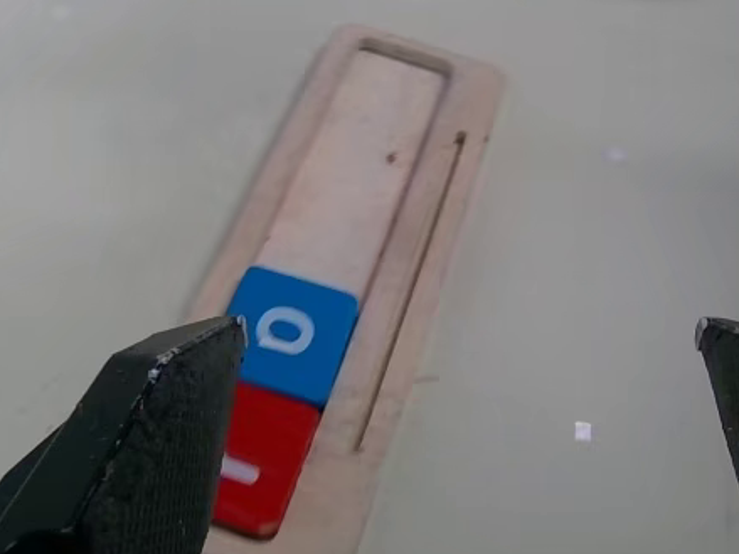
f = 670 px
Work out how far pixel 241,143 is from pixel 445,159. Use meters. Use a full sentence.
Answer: From pixel 241,143 to pixel 445,159 it is 0.06 m.
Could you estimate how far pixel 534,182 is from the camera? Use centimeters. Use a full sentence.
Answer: The estimated depth of pixel 534,182 from the camera is 20 cm.
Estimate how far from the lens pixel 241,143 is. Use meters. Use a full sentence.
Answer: Along the camera's viewing axis, pixel 241,143 is 0.20 m out.
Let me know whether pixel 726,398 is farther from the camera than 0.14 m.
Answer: No
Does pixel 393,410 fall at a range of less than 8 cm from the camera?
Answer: No
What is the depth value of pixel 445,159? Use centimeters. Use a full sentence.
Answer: Along the camera's viewing axis, pixel 445,159 is 20 cm out.
